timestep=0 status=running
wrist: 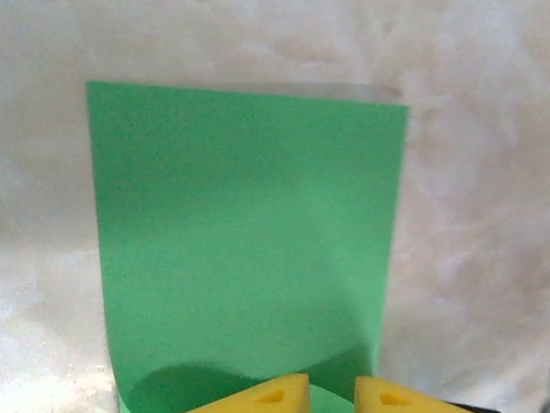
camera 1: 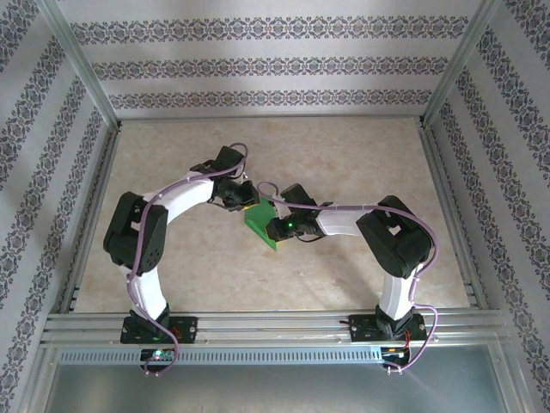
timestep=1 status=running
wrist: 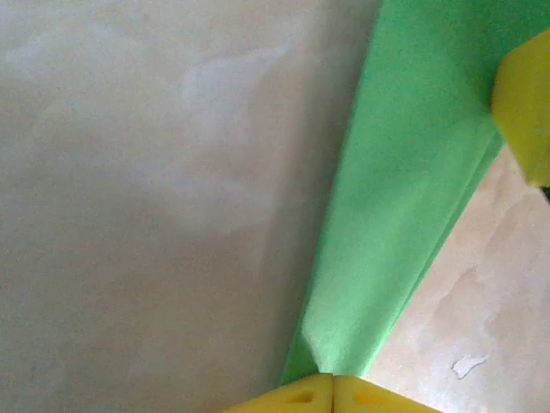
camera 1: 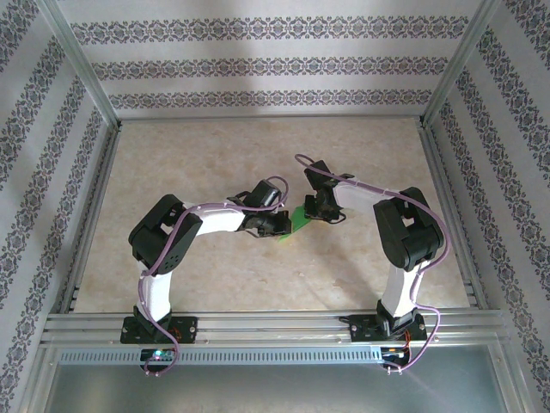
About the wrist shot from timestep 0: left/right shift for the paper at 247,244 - 2.7 cm left
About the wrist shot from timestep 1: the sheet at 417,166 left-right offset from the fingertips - 1.8 cm right
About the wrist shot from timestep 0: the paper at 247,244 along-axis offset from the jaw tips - 5.6 cm
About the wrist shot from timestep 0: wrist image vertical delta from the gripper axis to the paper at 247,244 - 0.8 cm up
